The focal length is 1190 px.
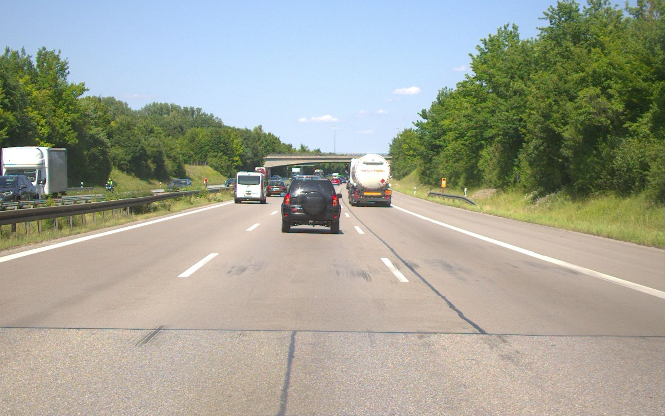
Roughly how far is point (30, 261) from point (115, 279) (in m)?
3.88

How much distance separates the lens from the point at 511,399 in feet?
27.2

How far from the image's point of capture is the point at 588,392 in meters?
8.61

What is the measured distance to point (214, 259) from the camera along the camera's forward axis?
21684 mm

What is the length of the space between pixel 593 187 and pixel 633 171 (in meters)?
7.68

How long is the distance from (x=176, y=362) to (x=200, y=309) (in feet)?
12.3

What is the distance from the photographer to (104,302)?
46.4 ft

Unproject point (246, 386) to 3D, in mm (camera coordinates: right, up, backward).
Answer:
(-611, -1316, -8635)

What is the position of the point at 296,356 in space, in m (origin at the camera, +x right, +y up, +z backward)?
(-0.29, -1.30, -10.15)

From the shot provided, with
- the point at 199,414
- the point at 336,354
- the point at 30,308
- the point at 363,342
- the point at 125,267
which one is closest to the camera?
the point at 199,414

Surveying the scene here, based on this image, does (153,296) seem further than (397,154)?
No

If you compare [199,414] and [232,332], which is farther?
[232,332]

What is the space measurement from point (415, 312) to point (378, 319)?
0.92 m

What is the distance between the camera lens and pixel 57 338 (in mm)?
10914

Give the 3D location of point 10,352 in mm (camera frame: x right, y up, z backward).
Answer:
(-2723, -1258, -10118)

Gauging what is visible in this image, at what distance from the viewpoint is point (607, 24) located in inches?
2503

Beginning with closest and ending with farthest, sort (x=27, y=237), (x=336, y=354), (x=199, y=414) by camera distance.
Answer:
(x=199, y=414)
(x=336, y=354)
(x=27, y=237)

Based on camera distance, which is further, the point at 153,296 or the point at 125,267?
the point at 125,267

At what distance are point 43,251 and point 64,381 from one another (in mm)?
14712

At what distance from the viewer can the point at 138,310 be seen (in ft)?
43.6

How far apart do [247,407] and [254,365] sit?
5.57 ft

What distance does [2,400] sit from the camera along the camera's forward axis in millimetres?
8079

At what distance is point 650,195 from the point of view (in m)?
49.7
